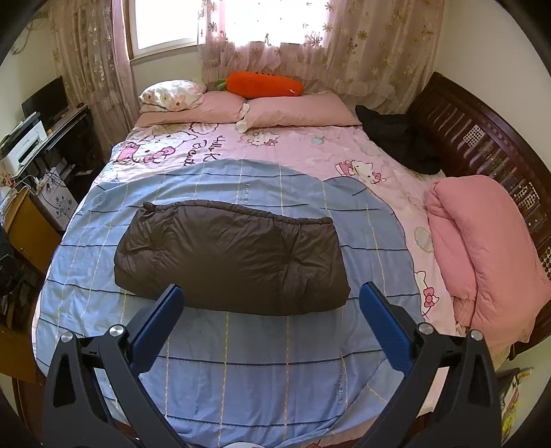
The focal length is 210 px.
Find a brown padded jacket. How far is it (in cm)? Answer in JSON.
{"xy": [236, 258], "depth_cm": 43.0}
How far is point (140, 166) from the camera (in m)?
0.782
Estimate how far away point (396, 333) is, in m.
0.068
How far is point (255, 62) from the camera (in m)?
1.022
